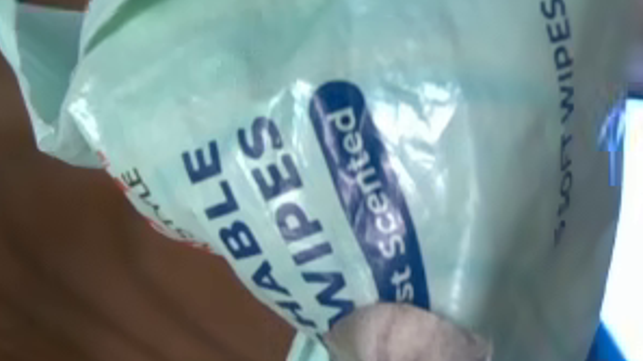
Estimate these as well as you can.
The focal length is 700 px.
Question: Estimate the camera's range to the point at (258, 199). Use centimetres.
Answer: roughly 6.8 centimetres

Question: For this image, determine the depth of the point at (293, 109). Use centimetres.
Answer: roughly 6.5 centimetres

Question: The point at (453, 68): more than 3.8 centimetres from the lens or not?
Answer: yes

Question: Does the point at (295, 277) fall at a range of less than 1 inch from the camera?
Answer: no

